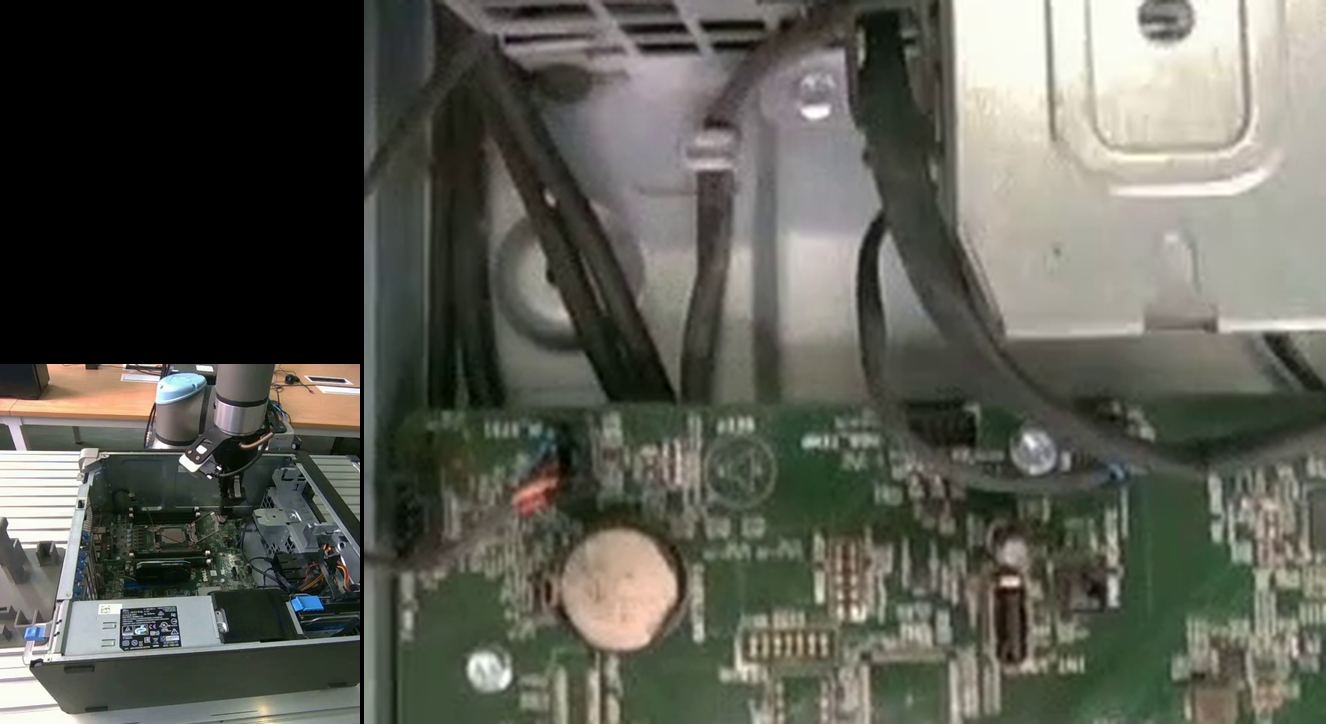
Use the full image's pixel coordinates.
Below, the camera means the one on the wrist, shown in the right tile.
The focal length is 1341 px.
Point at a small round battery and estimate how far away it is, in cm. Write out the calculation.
Pixel: (624, 590)
Edge pixels: (574, 631), (663, 544)
Span in pixels = √((663 − 574)² + (631 − 544)²) = 124 px
True span ≈ 2.1 cm
Depth = focal length × true span ÷ span in pixels = 1341 × 2.1 ÷ 124 = 22.7 cm
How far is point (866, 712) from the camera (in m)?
0.23
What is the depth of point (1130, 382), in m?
0.24
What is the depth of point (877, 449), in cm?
23.0
